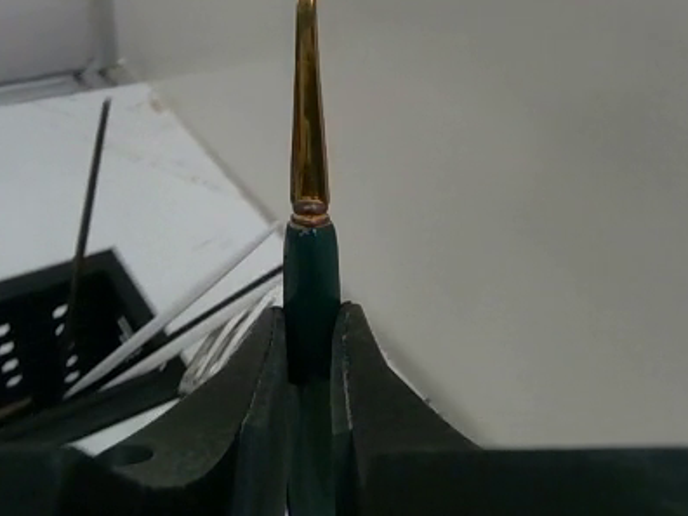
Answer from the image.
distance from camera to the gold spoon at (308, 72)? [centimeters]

12.7

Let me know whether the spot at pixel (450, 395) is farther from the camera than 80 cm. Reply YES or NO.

NO.

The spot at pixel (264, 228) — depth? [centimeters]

60.5

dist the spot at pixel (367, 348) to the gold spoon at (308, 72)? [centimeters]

5.2

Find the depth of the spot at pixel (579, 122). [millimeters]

315

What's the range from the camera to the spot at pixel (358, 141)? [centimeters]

46.4

